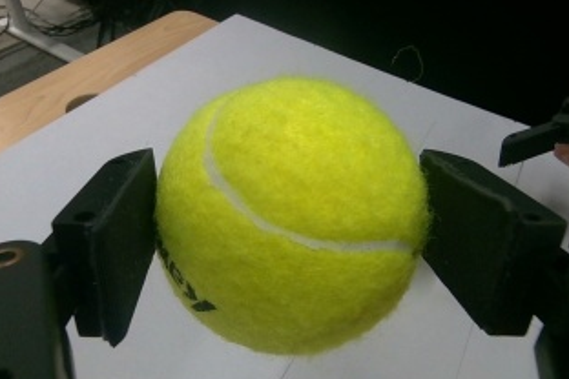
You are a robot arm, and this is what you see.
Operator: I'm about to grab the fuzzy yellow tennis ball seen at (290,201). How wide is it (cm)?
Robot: 5.4 centimetres.
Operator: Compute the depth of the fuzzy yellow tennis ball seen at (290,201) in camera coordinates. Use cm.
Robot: 6.3 centimetres.
